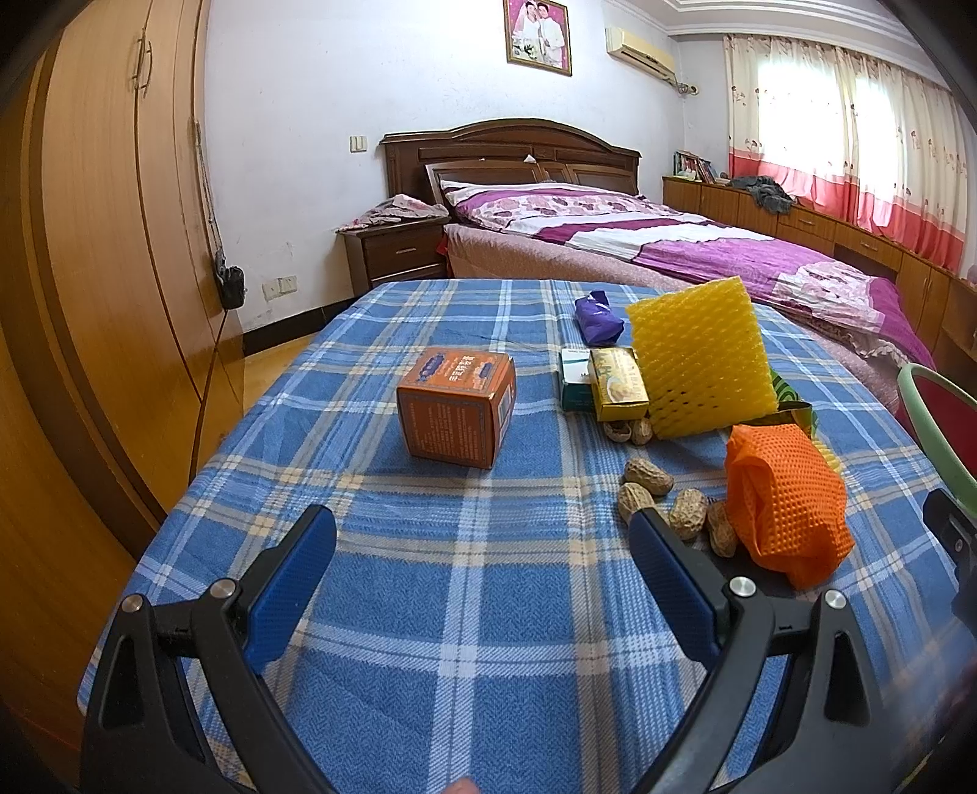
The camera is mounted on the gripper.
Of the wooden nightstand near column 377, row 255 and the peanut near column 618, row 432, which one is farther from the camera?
wooden nightstand
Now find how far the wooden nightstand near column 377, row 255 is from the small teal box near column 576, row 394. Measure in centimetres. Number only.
155.6
